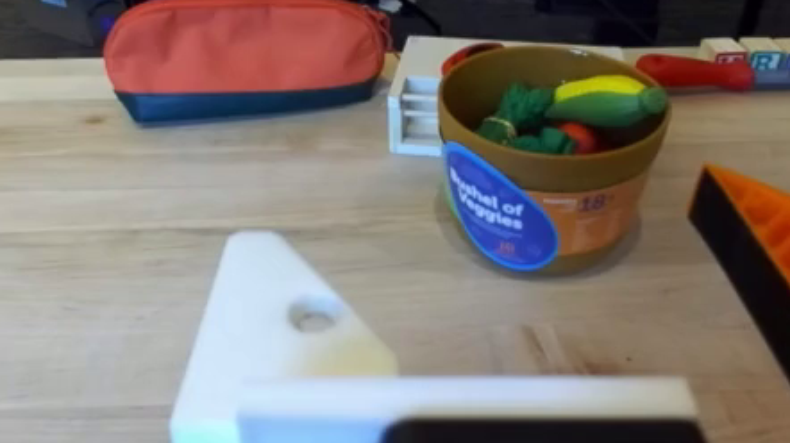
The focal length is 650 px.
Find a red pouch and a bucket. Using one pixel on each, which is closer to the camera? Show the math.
Red pouch: at (249, 50), depth ≈ 55.2 cm
Bucket: at (542, 202), depth ≈ 35.8 cm
Depths: 35.8 < 55.2
Closer to the camera: bucket
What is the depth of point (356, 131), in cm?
55.2
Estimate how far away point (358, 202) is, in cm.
47.0
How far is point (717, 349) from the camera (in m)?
0.359
